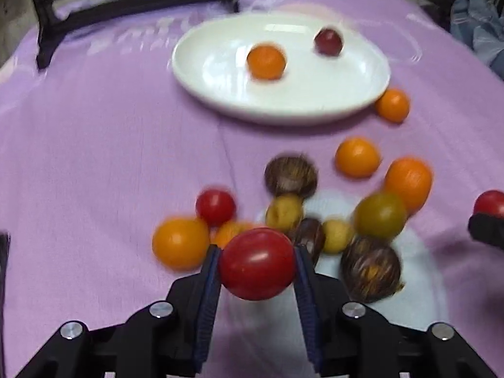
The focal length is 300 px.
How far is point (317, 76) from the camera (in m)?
0.341
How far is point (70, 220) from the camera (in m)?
0.213
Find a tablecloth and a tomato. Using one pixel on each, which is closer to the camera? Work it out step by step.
Tablecloth: at (90, 152), depth ≈ 26.0 cm
Tomato: at (256, 271), depth ≈ 10.3 cm
Compare the depths: 10.3 < 26.0
Closer: tomato
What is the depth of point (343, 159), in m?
0.239
